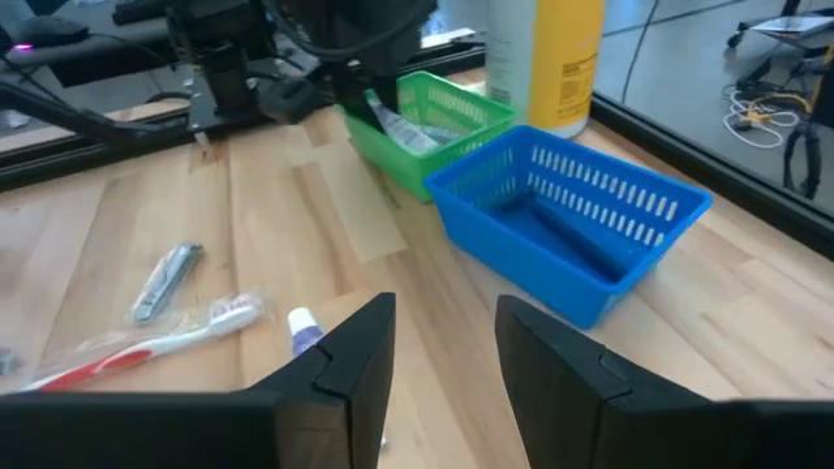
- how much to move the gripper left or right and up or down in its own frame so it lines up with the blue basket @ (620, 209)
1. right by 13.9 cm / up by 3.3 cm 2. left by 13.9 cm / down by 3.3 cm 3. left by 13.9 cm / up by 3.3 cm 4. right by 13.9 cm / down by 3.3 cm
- 4.
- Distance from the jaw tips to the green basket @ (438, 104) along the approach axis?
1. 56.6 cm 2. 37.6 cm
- 2.
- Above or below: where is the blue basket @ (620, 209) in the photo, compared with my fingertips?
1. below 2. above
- 2.
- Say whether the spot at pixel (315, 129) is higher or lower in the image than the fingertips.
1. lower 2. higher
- 2.
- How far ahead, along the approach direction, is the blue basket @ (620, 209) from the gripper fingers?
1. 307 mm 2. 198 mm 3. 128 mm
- 2.
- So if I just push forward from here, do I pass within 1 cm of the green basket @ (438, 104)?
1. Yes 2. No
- 2.
